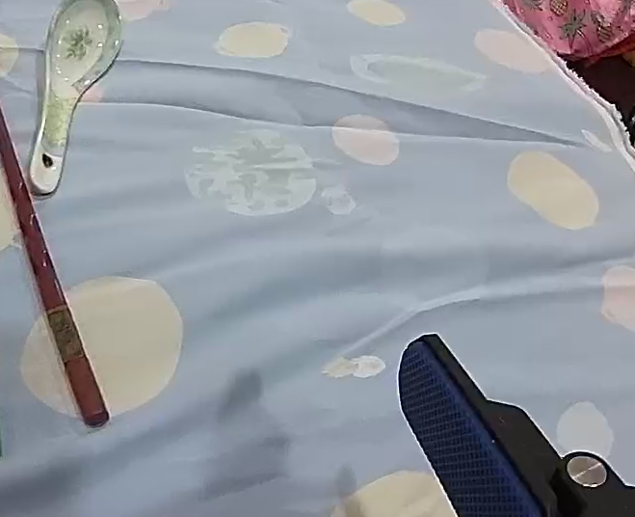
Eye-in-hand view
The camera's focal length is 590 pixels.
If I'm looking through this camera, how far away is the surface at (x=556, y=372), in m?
around 0.202 m
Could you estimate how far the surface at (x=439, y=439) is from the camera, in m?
around 0.109 m
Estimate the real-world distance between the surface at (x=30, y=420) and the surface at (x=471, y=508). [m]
around 0.126 m
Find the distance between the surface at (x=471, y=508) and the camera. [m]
around 0.094 m
